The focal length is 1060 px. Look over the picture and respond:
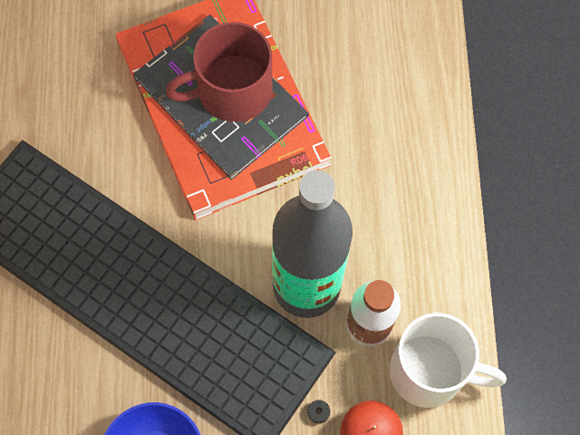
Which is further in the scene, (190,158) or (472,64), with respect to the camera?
(472,64)

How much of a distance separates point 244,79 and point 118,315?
1.004 feet

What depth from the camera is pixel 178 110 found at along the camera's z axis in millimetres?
1211

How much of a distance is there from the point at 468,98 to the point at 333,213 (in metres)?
0.371

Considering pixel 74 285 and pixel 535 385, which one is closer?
pixel 74 285

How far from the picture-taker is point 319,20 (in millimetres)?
1289

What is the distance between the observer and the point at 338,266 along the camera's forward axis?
1.016m

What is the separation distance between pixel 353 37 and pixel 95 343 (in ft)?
1.560

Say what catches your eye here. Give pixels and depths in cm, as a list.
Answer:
- gear (318,406): 112.0 cm
- bottle (372,313): 105.9 cm

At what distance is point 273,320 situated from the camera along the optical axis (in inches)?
45.11

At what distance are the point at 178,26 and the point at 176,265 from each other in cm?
29.3

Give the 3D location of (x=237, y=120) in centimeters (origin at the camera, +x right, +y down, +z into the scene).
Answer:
(-5.9, -11.0, 120.5)

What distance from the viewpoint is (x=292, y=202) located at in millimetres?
985

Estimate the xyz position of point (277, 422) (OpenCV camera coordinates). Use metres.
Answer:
(-0.013, 0.215, 1.112)

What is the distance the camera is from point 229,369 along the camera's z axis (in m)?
1.127

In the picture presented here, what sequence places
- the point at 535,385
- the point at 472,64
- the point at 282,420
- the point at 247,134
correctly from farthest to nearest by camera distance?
the point at 472,64, the point at 535,385, the point at 247,134, the point at 282,420

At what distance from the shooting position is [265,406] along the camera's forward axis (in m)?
1.118

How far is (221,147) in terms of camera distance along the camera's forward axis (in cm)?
119.6
